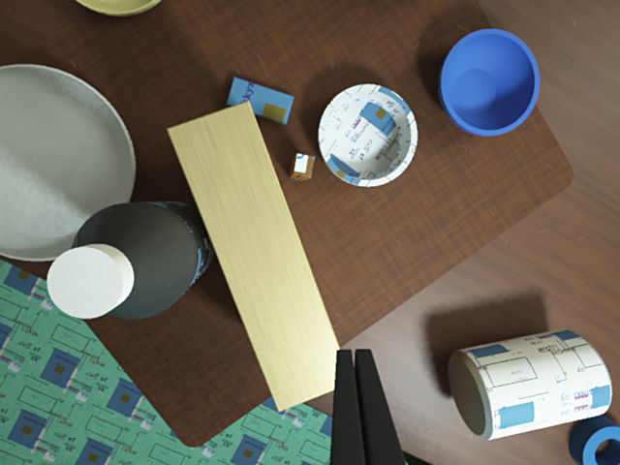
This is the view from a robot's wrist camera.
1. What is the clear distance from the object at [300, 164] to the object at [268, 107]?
approx. 30 mm
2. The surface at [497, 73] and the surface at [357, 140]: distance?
approx. 141 mm
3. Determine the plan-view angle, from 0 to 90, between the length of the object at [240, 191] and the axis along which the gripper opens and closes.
approx. 71°
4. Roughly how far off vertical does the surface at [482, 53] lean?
approx. 50°
